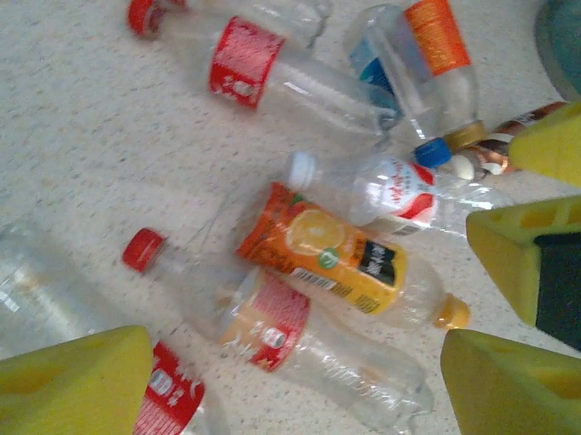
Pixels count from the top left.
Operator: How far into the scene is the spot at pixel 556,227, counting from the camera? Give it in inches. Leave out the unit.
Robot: 4.0
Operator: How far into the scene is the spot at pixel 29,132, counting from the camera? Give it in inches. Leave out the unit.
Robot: 10.4
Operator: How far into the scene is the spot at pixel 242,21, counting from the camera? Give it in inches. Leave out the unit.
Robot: 11.1
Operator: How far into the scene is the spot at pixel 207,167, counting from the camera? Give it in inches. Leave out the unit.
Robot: 11.9
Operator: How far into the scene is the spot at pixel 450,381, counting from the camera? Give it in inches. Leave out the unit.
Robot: 3.5
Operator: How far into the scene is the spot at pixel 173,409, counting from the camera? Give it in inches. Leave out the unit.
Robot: 8.1
